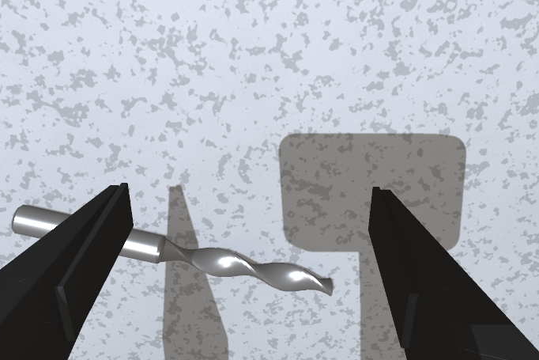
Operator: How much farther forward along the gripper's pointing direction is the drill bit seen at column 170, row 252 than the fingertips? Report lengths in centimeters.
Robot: I'd say 3.2 centimeters.
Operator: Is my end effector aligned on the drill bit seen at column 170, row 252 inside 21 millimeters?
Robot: No
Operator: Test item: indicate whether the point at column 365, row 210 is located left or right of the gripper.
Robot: I'm going with right.
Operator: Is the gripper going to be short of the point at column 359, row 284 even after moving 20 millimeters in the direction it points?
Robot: Yes
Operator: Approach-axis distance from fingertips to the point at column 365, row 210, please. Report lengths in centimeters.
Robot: 4.2 centimeters ahead.
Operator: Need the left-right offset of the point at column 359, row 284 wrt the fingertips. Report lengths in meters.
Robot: Estimate: 0.038 meters right.
